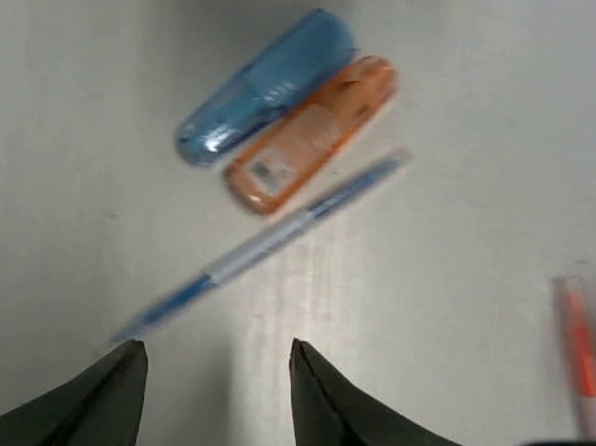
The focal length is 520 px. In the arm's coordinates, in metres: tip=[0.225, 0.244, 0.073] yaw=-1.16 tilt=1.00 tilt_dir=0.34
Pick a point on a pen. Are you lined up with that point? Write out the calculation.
Pen: at (265, 243)
Spot straight below the gripper: (205, 352)
Error right in the image ≈ 0.024 m
Error up in the image ≈ 0.045 m
Image right, in the arm's axes = (cos(yaw), sin(yaw)) = (cos(-1.16), sin(-1.16)) = (0.399, -0.917)
Image up, in the arm's axes = (-sin(yaw), cos(yaw)) = (0.917, 0.399)
Move = error right × image right + error up × image up = 0.024 × (0.399, -0.917) + 0.045 × (0.917, 0.399) = (0.051, -0.004) m
Goal = tip + move = (0.225, 0.244) + (0.051, -0.004) = (0.276, 0.240) m
Distance to move = √(0.051² + (-0.004)²) = 0.051 m
Lined up (within 0.02 m)? 0.051 ≥ 0.02, so no
